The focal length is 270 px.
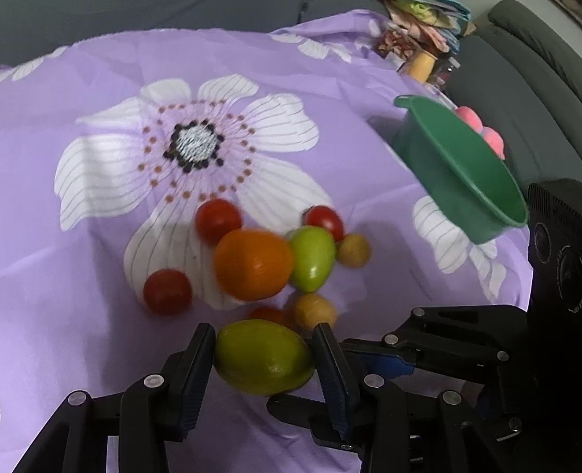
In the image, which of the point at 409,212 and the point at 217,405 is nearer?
the point at 217,405

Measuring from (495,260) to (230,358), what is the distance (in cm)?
37.2

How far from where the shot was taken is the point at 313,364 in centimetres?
10.9

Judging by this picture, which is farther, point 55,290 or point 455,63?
point 455,63

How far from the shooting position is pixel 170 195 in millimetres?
178

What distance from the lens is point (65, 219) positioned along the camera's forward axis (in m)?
0.125

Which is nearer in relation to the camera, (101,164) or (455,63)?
(101,164)

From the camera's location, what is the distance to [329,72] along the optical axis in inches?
15.32

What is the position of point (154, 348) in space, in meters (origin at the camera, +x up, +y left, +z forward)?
(-0.058, 0.071, 0.120)

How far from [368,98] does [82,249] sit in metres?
0.405

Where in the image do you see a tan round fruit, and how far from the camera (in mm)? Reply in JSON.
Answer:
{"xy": [314, 310], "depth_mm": 152}

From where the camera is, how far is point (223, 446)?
0.100 m

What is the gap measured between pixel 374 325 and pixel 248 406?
0.102 metres

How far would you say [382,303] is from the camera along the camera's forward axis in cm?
18.9

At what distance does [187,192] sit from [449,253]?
0.224 meters

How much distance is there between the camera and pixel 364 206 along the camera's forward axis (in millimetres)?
229

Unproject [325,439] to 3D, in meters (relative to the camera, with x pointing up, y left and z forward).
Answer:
(-0.076, -0.015, 0.081)

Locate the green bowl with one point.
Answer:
[462, 169]

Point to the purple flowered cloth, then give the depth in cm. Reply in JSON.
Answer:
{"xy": [91, 266], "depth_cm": 11.3}

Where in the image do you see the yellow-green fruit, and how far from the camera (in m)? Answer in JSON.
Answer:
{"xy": [263, 356], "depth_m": 0.099}

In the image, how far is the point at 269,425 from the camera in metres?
0.115
